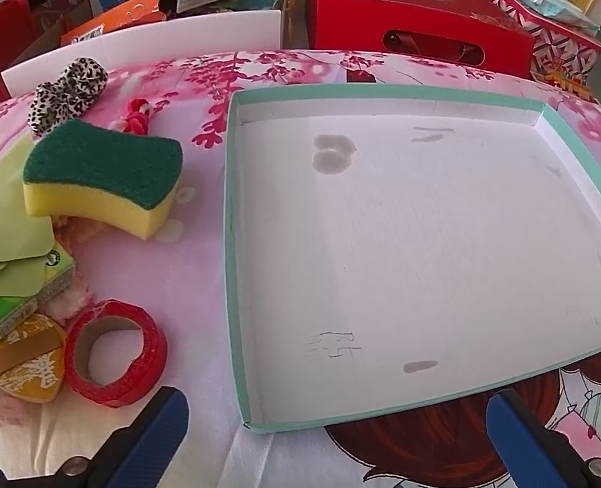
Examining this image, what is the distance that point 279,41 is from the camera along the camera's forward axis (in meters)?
0.389

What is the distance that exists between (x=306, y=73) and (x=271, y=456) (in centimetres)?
32.5

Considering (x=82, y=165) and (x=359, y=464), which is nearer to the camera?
(x=359, y=464)

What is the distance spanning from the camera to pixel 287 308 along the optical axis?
189 mm

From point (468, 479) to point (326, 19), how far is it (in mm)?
494

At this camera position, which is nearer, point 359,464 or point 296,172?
point 359,464

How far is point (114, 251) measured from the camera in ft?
0.688

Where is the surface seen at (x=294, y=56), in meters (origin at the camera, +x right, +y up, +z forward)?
(-0.010, 0.204, 0.354)

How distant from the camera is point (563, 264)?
0.666 ft

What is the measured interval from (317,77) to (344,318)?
0.247 meters

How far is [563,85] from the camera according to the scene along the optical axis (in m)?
0.457

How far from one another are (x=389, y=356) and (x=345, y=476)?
0.064 m

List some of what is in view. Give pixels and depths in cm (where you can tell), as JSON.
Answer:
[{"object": "yellow tape roll", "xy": [27, 364]}, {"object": "red tape roll", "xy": [114, 358], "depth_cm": 17.0}, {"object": "sponge", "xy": [103, 185], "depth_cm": 17.7}, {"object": "green tissue pack", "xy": [18, 308]}]

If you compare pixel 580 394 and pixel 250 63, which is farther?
pixel 250 63

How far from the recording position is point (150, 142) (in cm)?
21.9

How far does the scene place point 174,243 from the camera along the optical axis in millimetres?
213

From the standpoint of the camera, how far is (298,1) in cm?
55.3

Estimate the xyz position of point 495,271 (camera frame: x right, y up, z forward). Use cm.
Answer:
(12.1, -1.5, 20.0)
